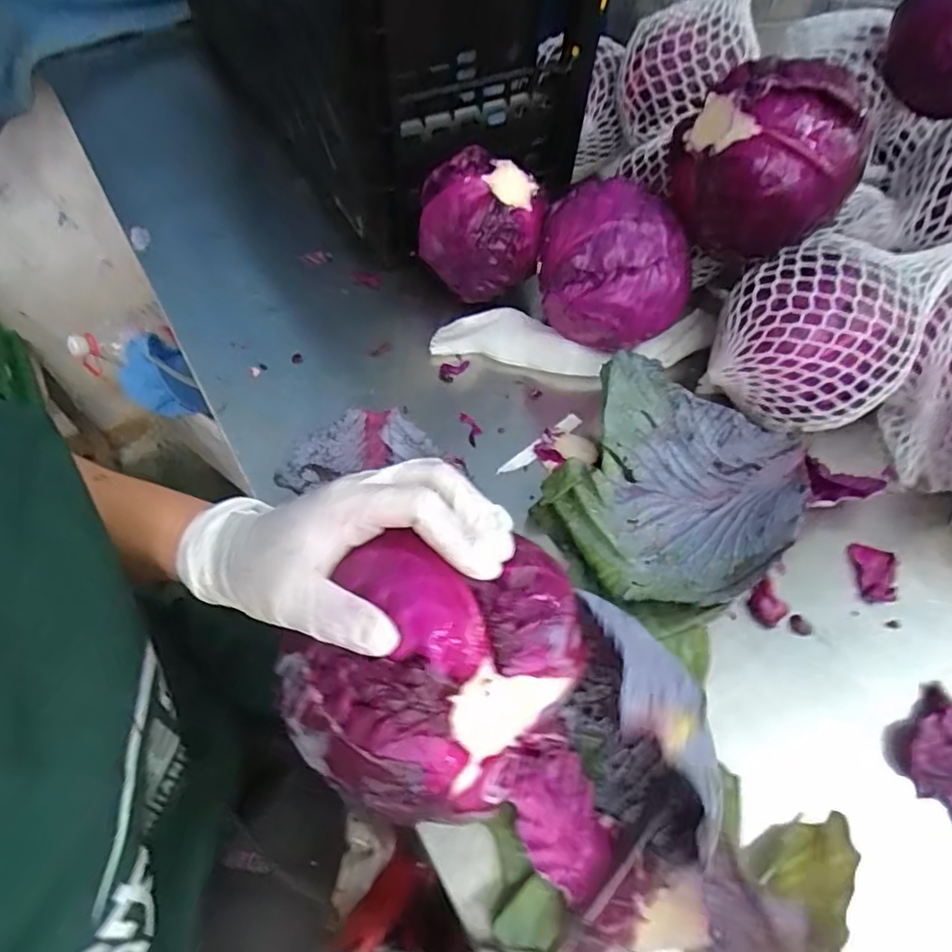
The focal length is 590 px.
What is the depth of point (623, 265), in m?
0.439
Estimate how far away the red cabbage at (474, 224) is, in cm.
52.1
